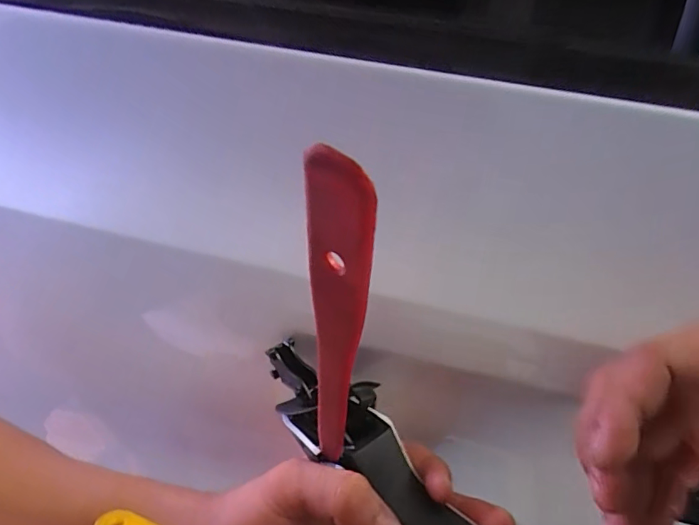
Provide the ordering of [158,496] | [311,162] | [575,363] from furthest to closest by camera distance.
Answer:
[158,496] > [575,363] > [311,162]

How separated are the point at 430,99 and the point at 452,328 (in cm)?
12.5

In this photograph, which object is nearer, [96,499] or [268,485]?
[268,485]

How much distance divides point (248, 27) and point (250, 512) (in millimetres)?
260

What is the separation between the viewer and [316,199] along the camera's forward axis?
11.8 cm

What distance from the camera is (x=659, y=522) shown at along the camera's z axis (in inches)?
7.60

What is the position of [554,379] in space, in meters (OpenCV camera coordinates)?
(0.106, 0.060, 0.253)

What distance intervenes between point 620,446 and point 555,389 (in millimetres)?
91

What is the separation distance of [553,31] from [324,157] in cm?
18.1

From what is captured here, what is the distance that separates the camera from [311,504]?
0.224m

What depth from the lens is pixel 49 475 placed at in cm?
27.3

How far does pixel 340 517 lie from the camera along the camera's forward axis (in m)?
0.220

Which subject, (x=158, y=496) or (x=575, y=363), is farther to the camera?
(x=158, y=496)

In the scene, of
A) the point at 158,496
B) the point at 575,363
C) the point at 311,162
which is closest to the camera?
the point at 311,162

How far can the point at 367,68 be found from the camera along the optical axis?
0.835 ft

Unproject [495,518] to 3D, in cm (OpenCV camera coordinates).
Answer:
(6.8, 12.0, 23.0)

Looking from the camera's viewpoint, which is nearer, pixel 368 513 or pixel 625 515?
pixel 625 515

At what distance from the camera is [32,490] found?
0.873ft

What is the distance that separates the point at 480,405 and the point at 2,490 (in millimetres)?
265

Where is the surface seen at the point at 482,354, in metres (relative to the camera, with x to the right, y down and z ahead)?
(0.071, 0.049, 0.261)

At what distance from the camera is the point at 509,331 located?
0.254m

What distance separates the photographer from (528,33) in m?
0.220

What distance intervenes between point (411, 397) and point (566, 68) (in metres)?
0.216
